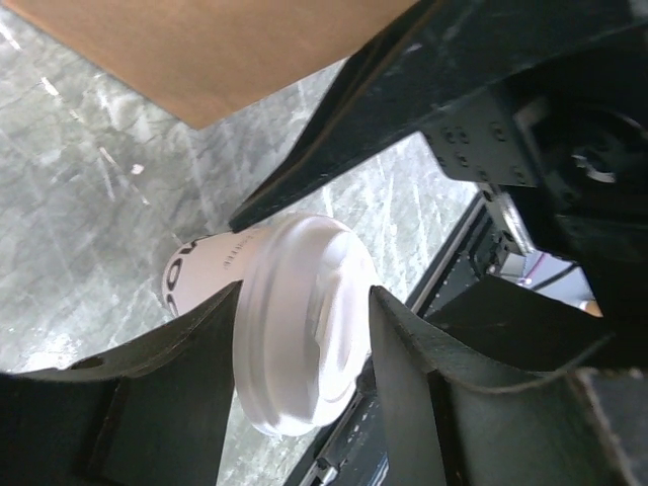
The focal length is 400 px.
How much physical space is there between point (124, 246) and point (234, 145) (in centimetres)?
9.9

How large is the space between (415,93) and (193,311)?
8.1 cm

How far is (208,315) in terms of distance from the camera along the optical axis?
0.354ft

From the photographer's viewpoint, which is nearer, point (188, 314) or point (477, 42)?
point (477, 42)

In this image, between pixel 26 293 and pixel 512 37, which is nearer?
pixel 512 37

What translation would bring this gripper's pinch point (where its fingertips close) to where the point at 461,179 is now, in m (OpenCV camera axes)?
(0.058, -0.043, 0.000)

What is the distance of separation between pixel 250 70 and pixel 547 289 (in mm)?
684

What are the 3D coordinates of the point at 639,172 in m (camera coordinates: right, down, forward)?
(0.082, -0.019, 0.101)

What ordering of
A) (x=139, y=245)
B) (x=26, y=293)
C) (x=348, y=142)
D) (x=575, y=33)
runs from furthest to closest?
(x=139, y=245) → (x=26, y=293) → (x=348, y=142) → (x=575, y=33)

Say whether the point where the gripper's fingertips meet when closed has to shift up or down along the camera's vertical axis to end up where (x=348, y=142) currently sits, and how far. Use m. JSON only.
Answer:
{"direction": "up", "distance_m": 0.044}

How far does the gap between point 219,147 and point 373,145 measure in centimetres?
18.9

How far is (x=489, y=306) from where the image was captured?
0.154 meters

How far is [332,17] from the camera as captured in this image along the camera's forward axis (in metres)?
0.141

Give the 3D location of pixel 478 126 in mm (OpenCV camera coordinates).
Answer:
(47, -36, 120)

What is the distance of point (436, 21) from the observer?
7.5 cm

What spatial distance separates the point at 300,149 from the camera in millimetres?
140

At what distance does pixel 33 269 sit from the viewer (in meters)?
0.200

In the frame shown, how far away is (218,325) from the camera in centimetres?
11.3

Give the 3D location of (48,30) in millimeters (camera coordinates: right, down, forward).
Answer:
(-139, -109, 198)

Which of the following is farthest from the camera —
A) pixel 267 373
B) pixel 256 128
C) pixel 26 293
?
pixel 256 128

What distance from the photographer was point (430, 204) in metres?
0.438

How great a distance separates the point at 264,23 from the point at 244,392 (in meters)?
0.139

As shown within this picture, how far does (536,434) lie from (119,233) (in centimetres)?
23.4

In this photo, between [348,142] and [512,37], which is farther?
[348,142]

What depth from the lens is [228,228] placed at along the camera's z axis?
10.77 inches

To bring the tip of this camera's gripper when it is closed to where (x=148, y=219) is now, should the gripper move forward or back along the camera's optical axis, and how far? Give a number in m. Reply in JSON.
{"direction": "forward", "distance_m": 0.088}

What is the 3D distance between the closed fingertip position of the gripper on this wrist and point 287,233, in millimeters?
23
